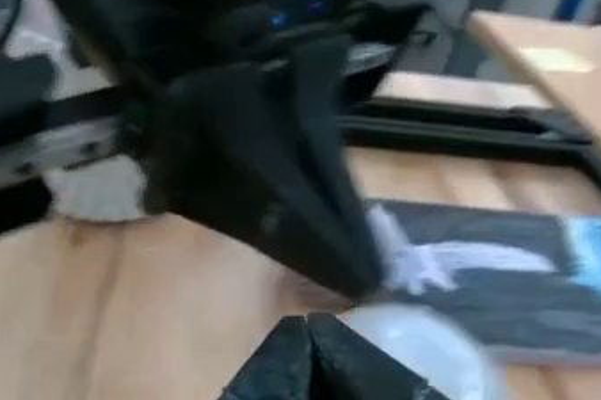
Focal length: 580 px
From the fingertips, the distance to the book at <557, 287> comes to 33.2 cm.
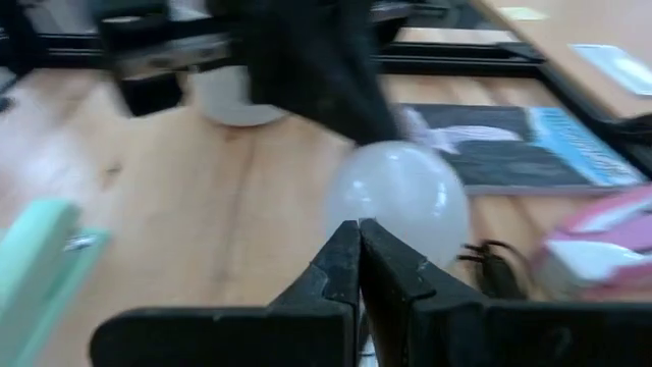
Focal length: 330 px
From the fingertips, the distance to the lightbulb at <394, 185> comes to 2.9 cm.
